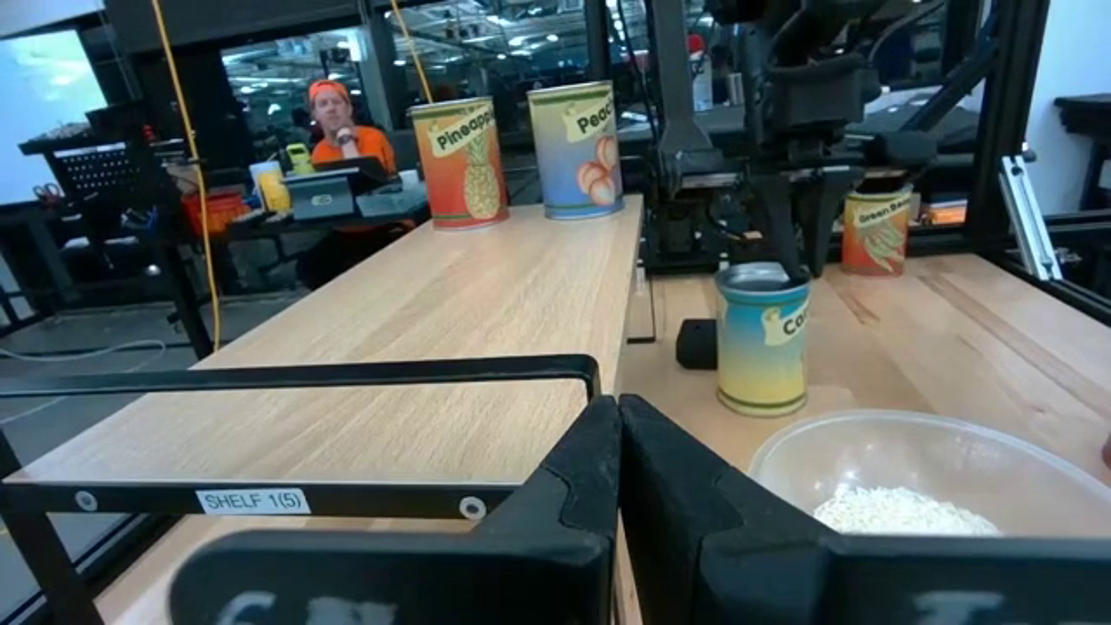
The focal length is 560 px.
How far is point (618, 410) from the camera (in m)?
0.098
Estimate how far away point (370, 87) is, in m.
3.328
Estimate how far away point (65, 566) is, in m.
0.193
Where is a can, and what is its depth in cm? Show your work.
Location: (573, 111)
Opposite edges: (537, 157), (617, 146)
Size in the image = √((617 - 537)² + (157 - 146)²) = 81 px
Actual size ≈ 6.2 cm
Distance = focal length × actual size / size in the image = 560 × 6.2 / 81 = 42.9 cm
